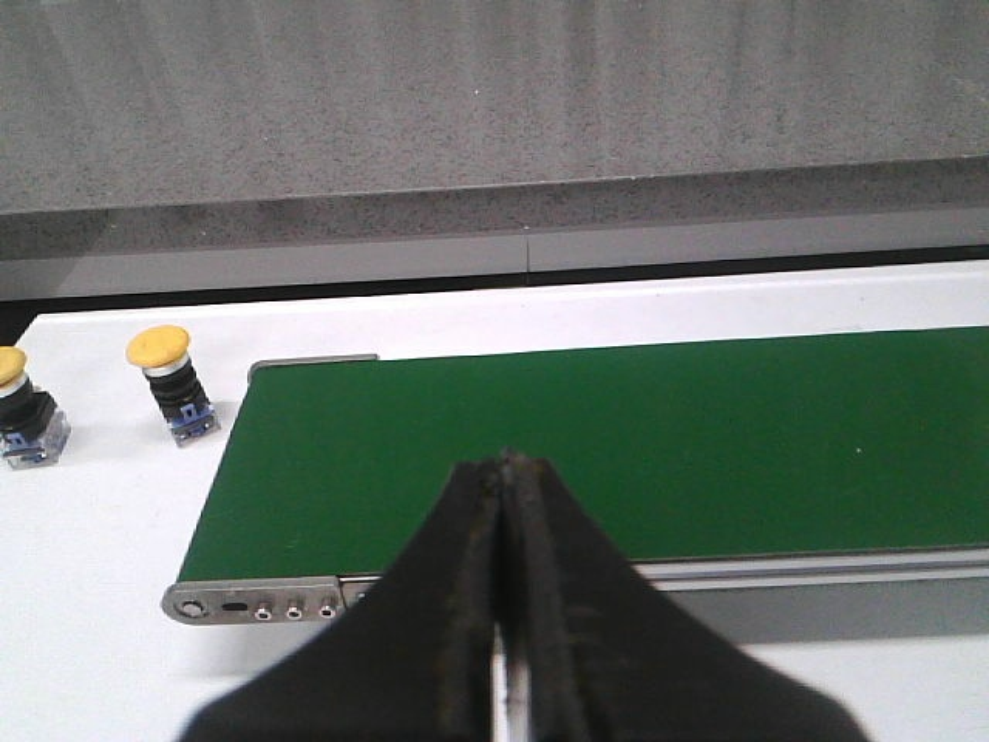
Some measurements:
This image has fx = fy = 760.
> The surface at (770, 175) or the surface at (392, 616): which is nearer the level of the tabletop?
The surface at (770, 175).
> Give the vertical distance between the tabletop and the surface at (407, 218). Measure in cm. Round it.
7 cm.
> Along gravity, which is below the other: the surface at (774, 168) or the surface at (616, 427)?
The surface at (616, 427).
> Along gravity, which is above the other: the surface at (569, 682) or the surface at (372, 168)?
The surface at (569, 682).
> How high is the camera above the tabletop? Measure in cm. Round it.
36 cm.
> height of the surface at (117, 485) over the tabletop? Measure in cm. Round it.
0 cm.
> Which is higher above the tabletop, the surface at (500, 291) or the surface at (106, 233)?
The surface at (106, 233).
